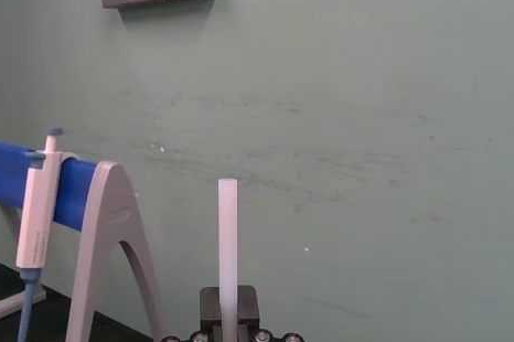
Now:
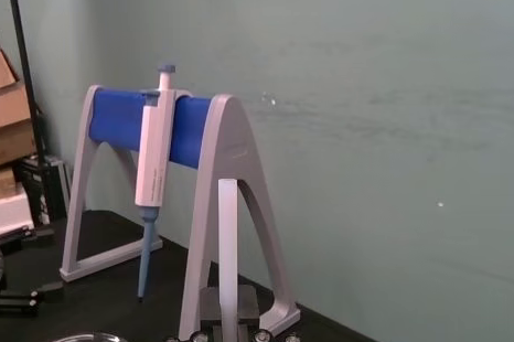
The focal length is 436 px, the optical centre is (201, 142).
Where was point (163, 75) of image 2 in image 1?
[50, 138]
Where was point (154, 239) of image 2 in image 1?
[37, 294]
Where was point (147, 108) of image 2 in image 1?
[32, 171]
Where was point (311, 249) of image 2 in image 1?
[196, 291]
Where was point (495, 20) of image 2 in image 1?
[346, 94]
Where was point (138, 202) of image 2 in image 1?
[19, 263]
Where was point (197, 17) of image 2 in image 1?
[90, 61]
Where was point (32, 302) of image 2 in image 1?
out of view
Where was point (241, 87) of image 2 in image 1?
[130, 133]
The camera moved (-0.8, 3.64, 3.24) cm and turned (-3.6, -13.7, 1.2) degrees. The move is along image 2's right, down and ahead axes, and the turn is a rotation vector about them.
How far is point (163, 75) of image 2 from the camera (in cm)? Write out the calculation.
Match in image 1: (50, 138)
Lens distortion: small
Corrected for the turn = (50, 138) rotated by (3.6, 13.7, -1.2) degrees = (159, 113)
Parallax in y = 113 - 75 = 38 px
Pixels from centre = 113 - 142 = -29 px
Depth = (focal length * move down - pixels from centre * move ahead) / parallax = (436 * 3.64 - (-29) * 3.24) / 38 = (1587.04 - (-93.96)) / 38 = 1681 / 38 = 44.2 cm
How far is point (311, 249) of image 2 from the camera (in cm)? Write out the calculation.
Match in image 1: (196, 291)
Lens distortion: small
Corrected for the turn = (196, 291) rotated by (3.6, 13.7, -1.2) degrees = (304, 263)
Parallax in y = 263 - 249 = 14 px
Pixels from centre = 263 - 142 = 121 px
Depth = (focal length * move down - pixels from centre * move ahead) / parallax = (436 * 3.64 - 121 * 3.24) / 14 = (1587.04 - 392.04) / 14 = 1195 / 14 = 85.4 cm
